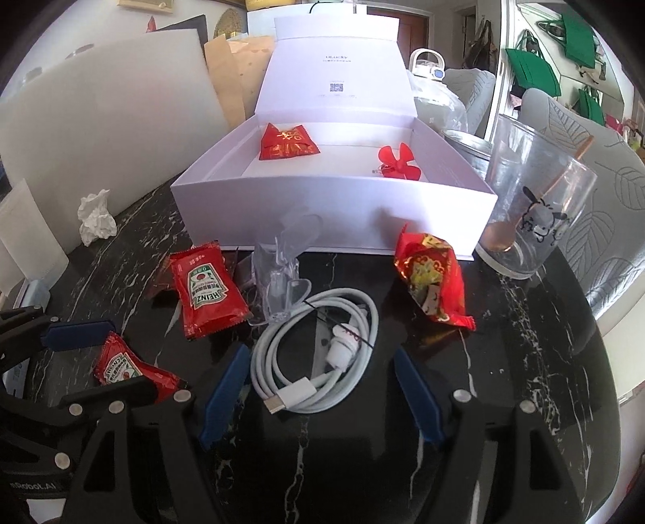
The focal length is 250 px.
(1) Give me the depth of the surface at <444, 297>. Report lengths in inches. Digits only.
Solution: 4.1
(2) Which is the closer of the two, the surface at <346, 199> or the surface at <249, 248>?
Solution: surface at <346, 199>
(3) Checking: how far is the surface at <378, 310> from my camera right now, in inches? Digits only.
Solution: 5.6
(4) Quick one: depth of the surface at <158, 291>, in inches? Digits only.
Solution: 5.8
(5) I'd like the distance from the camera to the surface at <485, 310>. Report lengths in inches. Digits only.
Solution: 5.5
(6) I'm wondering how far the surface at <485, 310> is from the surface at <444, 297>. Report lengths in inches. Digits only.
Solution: 2.6
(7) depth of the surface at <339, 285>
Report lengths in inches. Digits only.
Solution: 6.1
